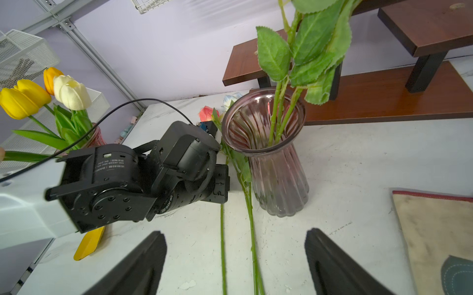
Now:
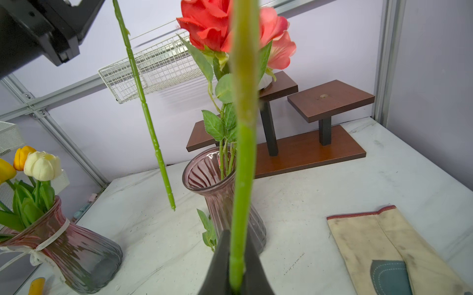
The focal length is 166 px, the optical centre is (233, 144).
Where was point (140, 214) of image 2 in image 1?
hidden
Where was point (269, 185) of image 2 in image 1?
[318, 136]
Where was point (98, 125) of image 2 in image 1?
[125, 44]
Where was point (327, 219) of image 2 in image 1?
[392, 192]
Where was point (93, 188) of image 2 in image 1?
[132, 111]
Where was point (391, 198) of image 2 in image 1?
out of view
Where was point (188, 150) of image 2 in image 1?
[225, 83]
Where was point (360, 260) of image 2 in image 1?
[430, 251]
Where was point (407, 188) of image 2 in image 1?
out of view
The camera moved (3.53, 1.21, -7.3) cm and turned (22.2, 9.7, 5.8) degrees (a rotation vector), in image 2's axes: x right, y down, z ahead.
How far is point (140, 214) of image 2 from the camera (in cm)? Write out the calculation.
Match in image 1: hidden, so can't triangulate
Estimated depth: about 55.0 cm
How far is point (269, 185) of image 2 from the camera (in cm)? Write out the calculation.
Match in image 1: (318, 136)
Lens distortion: small
Without the rotation = (318, 136) rotated by (-22.2, -9.7, -5.8) degrees = (290, 194)
Disparity in x = 290 - 269 = 21 px
Pixels from centre = 290 - 233 = 57 px
Depth = (focal length * move right - pixels from centre * move ahead) / disparity = (166 * 3.53 - 57 * (-7.3)) / 21 = (585.98 - (-416.1)) / 21 = 1002.08 / 21 = 47.7 cm
